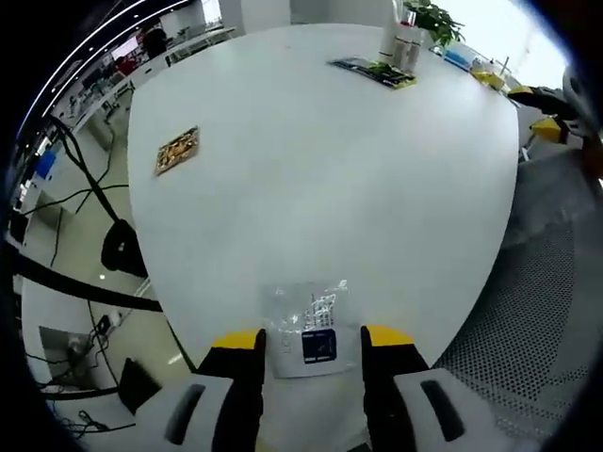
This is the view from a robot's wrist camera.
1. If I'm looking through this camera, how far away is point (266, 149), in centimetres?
16.6
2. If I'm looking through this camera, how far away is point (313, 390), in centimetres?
9.5
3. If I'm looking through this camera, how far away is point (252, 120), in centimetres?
18.6
